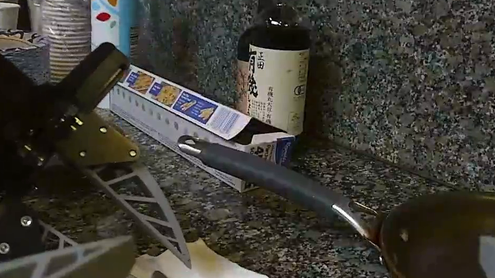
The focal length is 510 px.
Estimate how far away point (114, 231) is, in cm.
41.1
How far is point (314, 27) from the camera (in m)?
0.661
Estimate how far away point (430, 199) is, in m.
0.434
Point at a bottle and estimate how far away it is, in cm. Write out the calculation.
Position in the image: (276, 39)
Endpoints: (247, 51), (309, 57)
Size in pixels = √((309 - 247)² + (57 - 51)²) = 62 px
Physical size ≈ 7.0 cm
Depth = focal length × physical size / size in pixels = 510 × 7.0 / 62 = 57.6 cm
